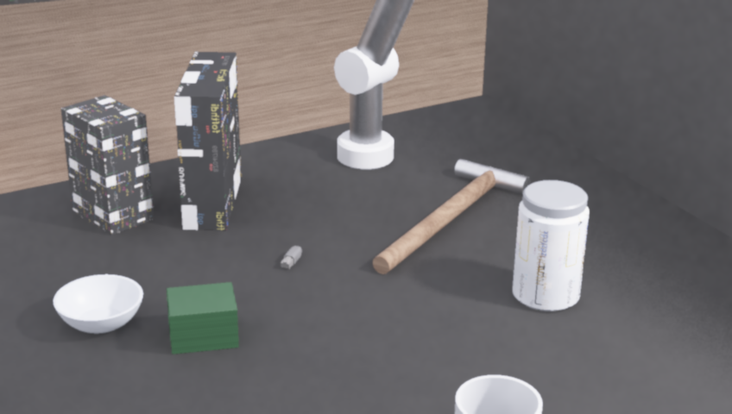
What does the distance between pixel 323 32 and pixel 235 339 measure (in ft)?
9.838

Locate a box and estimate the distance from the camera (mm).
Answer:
[208,140], 1556 mm

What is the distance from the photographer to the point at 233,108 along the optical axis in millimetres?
1660

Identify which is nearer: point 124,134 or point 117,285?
point 117,285

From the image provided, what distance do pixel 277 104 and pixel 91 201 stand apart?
6.767 feet

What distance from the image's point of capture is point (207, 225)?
161.4 cm

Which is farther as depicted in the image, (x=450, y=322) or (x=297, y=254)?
(x=297, y=254)

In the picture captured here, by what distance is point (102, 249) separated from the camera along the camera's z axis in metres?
1.566

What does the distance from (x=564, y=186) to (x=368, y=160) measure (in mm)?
429

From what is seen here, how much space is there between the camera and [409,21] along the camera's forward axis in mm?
4382

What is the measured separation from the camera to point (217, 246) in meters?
1.578

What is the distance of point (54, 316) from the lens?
1419 millimetres

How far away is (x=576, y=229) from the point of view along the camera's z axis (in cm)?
139.4

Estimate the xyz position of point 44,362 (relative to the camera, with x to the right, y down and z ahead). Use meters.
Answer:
(-0.359, 0.174, 1.335)

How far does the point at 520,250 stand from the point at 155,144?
2.104 meters

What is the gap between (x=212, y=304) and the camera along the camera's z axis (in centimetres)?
135.1

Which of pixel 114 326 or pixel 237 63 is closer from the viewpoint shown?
pixel 114 326

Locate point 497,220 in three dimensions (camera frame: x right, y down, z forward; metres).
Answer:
(0.182, 0.019, 1.654)
